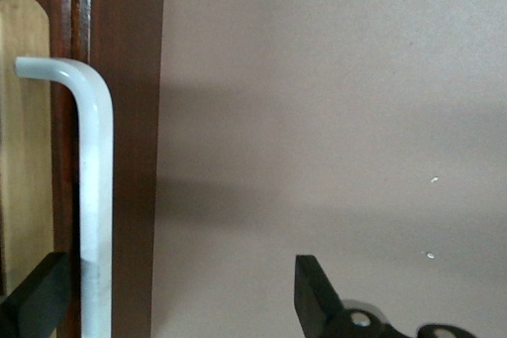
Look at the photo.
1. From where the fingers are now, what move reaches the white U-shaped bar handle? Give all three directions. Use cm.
Left: 2.9 cm, up: 8.0 cm, back: 2.9 cm
